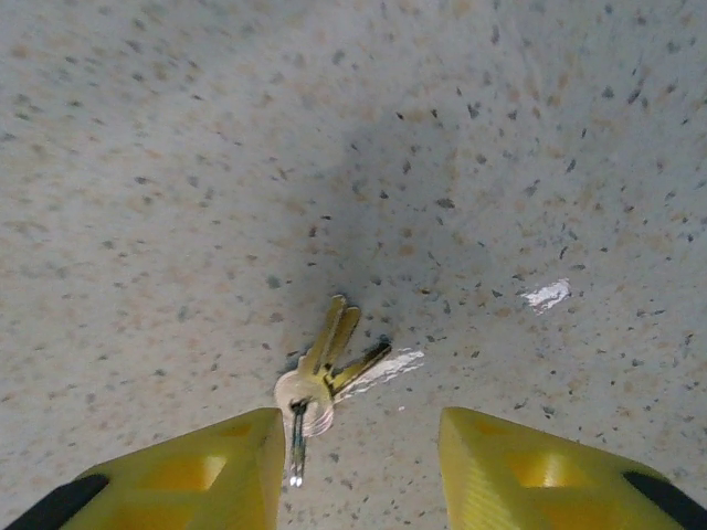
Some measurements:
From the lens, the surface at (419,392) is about 0.123 meters away.
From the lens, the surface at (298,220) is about 0.113 meters away.
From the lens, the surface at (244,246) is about 0.116 meters away.
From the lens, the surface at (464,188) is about 0.108 meters away.
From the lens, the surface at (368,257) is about 0.114 meters away.
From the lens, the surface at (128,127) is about 0.111 meters away.
